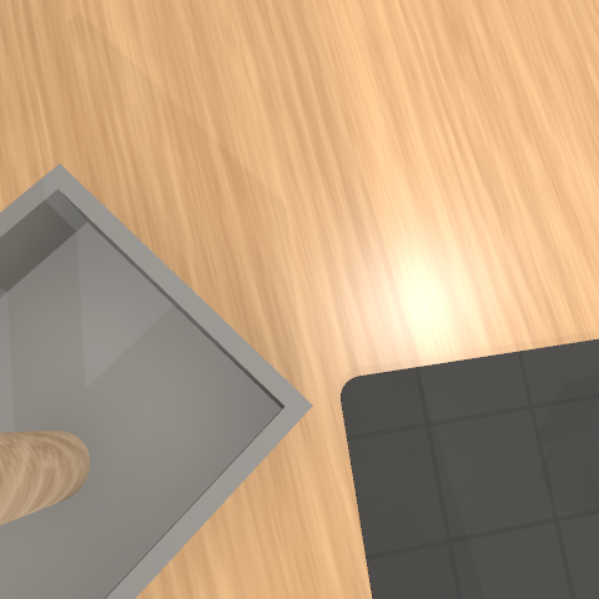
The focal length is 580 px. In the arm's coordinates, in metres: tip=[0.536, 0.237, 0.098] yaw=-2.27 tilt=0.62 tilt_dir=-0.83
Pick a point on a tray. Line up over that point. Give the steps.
Tray: pixel (55, 366)
Spot straight below the gripper: (282, 467)
Gap right in the image ≈ -0.094 m
Gap up in the image ≈ 0.041 m
Image right, in the arm's axes = (cos(yaw), sin(yaw)) = (cos(-2.27), sin(-2.27)) = (-0.644, -0.765)
Image up, in the arm's axes = (-sin(yaw), cos(yaw)) = (0.765, -0.644)
Move = gap right × image right + gap up × image up = -0.094 × (-0.644, -0.765) + 0.041 × (0.765, -0.644) = (0.092, 0.046) m
Goal = tip + move = (0.536, 0.237) + (0.092, 0.046) = (0.628, 0.283) m
Length of the move = √(0.092² + 0.046²) = 0.103 m
Lined up before the move (within 0.02 m)? 0.103 ≥ 0.02, so no
